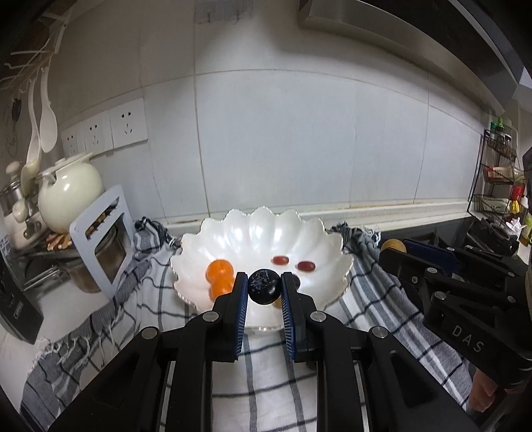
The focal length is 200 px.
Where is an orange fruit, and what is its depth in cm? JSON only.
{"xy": [220, 267], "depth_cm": 32.3}
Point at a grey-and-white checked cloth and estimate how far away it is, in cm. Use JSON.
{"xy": [263, 392], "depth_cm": 18.4}
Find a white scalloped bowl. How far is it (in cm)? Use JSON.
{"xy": [248, 240], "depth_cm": 41.8}
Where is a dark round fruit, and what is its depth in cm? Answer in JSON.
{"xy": [265, 287], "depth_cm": 11.6}
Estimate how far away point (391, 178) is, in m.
0.46
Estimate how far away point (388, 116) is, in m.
0.37
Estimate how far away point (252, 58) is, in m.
0.29
